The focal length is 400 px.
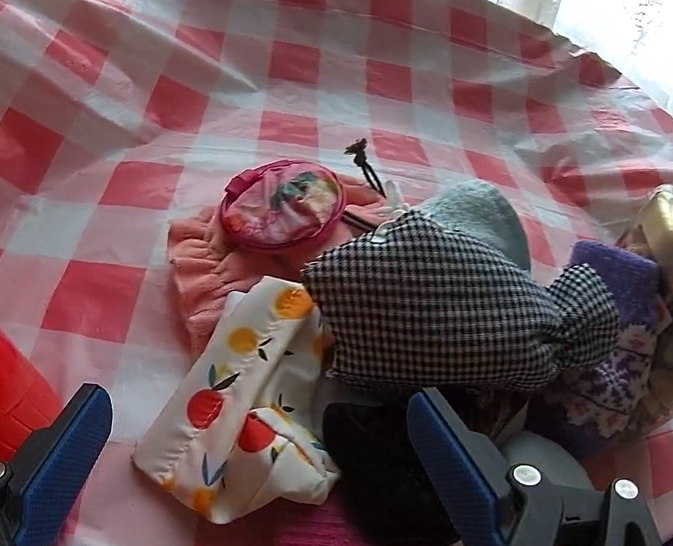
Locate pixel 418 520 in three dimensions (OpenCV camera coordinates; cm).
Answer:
(4.1, 10.6, 14.9)

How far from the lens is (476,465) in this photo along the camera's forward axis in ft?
0.262

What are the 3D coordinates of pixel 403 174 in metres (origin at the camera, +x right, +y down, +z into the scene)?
(0.064, -0.090, 0.361)

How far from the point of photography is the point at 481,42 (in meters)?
0.453

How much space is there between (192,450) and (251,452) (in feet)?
0.102

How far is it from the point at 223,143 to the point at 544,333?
293 mm

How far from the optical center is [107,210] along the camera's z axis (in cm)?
25.2

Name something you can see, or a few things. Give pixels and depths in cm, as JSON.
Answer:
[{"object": "red-checked table", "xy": [109, 101], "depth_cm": 28.1}, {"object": "fruit-print pouch", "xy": [238, 405], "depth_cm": 15.8}, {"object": "round pink pouch", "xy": [280, 208], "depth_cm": 22.4}, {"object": "peach cloth", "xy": [199, 270], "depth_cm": 21.1}, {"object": "black-and-white checked bag", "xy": [448, 308], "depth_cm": 16.8}]

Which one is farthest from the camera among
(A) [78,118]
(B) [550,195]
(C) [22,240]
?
(B) [550,195]

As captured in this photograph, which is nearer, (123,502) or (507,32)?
(123,502)

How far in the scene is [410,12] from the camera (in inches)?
16.94

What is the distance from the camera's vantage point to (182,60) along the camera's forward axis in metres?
0.337

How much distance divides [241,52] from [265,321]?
34.7cm

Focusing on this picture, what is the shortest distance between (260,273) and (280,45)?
321 mm

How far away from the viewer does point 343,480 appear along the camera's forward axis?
0.158 metres

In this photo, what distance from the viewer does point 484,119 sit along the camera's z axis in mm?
455

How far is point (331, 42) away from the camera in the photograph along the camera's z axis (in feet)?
1.386

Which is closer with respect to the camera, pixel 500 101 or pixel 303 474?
pixel 303 474
